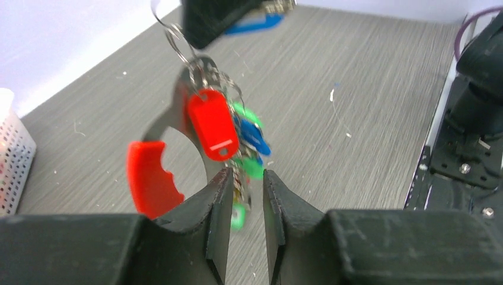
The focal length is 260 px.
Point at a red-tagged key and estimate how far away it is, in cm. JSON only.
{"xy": [208, 112], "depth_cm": 14.3}
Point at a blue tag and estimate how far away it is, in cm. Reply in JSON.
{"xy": [248, 26], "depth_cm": 11.9}
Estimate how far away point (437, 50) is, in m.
0.467
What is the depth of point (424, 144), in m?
0.353
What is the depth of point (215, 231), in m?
0.078
